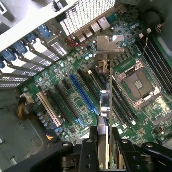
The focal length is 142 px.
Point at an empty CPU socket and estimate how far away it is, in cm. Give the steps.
Pixel: (138, 84)
Endpoints: (128, 68), (149, 101)
Apparent size = √((149 - 128)² + (101 - 68)²) = 39 px
True size ≈ 8.6 cm
Depth = focal length × true size / apparent size = 142 × 8.6 / 39 = 31.3 cm
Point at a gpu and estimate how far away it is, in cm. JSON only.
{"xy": [105, 97], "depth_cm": 15.0}
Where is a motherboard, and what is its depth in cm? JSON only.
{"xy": [68, 104], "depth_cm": 31.0}
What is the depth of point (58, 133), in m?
0.312
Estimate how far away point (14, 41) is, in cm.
16.7
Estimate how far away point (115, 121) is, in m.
0.319
